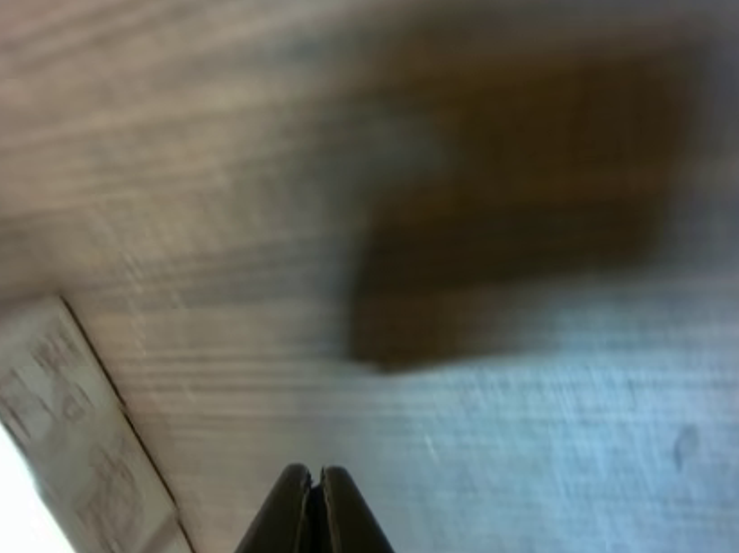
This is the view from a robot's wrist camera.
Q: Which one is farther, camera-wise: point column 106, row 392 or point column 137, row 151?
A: Point column 106, row 392
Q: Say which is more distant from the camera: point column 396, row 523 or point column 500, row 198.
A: Point column 396, row 523
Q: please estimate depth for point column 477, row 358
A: Around 106 mm
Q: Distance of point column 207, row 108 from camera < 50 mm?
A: No
